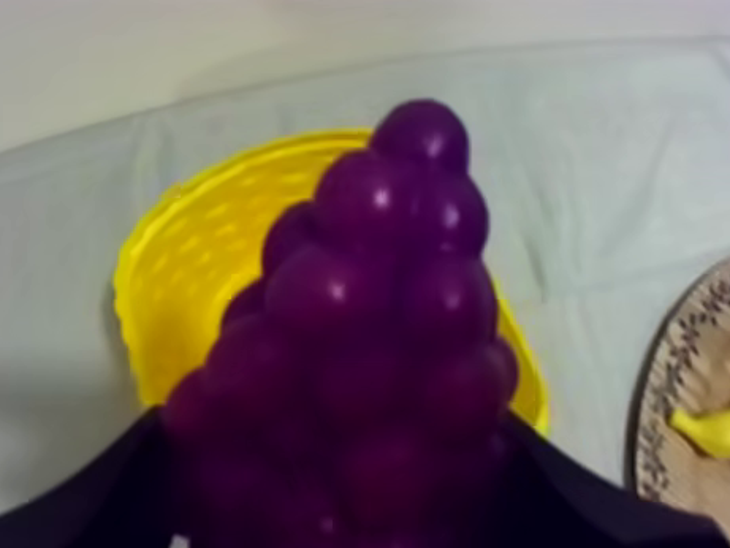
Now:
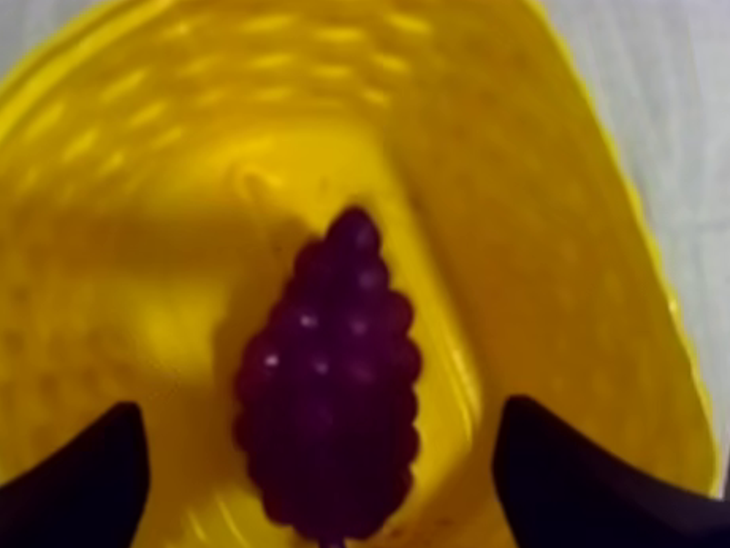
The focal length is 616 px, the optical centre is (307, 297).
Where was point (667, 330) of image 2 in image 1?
[505, 322]
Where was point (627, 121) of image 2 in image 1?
[529, 224]
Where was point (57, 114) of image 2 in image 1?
[181, 225]
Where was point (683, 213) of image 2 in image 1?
[571, 280]
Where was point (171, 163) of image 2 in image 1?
[237, 261]
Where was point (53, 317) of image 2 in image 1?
[170, 341]
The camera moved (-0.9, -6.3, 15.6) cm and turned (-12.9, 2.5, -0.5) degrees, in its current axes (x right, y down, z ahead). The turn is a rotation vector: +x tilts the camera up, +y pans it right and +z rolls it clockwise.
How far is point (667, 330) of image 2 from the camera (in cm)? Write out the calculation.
Same point in image 1: (505, 322)
Lens distortion: too large to triangulate
Depth: about 14.4 cm
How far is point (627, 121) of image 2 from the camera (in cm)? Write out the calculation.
Same point in image 1: (529, 224)
Lens distortion: too large to triangulate
Depth: about 25.9 cm
